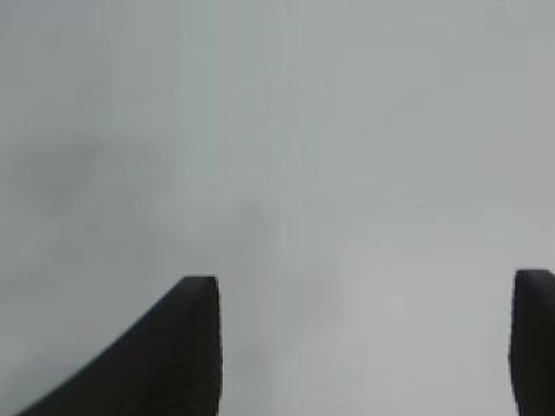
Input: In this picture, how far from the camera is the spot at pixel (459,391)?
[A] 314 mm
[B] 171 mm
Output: A
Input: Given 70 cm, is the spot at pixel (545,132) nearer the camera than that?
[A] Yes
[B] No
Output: A
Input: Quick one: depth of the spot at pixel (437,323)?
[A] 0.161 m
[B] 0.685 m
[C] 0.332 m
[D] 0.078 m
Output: C
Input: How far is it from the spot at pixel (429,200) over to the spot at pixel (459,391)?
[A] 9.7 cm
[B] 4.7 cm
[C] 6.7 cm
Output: A
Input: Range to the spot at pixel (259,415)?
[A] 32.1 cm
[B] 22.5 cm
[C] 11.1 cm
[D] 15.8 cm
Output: A
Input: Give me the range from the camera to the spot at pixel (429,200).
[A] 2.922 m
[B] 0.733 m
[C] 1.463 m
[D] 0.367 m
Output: D
